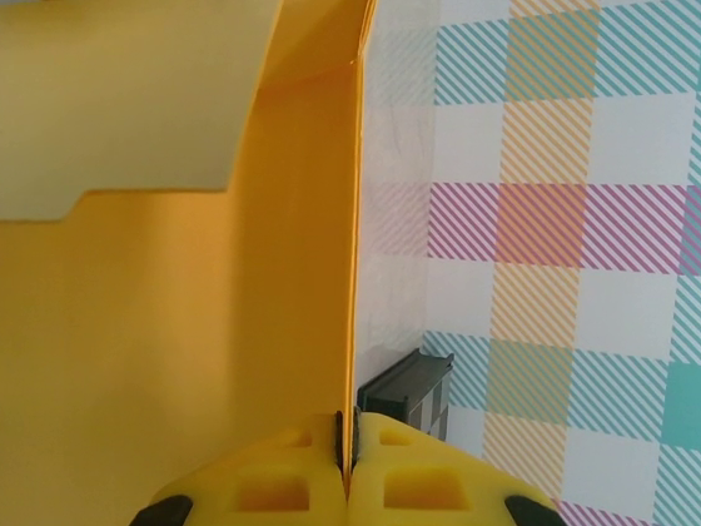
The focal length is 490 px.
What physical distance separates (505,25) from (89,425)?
55.0cm

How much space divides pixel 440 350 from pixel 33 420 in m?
0.508

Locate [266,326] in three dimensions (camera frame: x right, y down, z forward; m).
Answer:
(-0.021, 0.016, 0.123)

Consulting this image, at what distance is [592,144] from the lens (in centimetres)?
50.6

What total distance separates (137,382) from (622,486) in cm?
57.0

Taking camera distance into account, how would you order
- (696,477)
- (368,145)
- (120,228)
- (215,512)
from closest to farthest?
(215,512), (120,228), (368,145), (696,477)

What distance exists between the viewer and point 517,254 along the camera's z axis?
0.546m

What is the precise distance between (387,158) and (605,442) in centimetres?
38.5

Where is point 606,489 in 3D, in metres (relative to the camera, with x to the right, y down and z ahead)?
(0.276, 0.244, 0.536)

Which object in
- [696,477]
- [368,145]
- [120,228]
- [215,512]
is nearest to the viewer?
[215,512]

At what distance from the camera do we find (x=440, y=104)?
56.1 centimetres

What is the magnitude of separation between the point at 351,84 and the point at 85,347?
92 millimetres

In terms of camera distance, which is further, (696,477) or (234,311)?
(696,477)

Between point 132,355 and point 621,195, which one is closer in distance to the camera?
point 132,355

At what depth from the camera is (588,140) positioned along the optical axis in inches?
19.94

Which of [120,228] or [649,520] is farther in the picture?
[649,520]

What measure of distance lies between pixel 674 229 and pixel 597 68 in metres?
0.178

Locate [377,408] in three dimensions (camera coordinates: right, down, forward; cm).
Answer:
(2.2, 12.0, 40.6)

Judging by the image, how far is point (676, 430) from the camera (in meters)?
0.503

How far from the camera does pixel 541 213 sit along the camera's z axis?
20.94 inches

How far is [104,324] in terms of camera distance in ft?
0.404

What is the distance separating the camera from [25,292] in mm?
121

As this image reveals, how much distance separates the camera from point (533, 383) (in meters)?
0.553
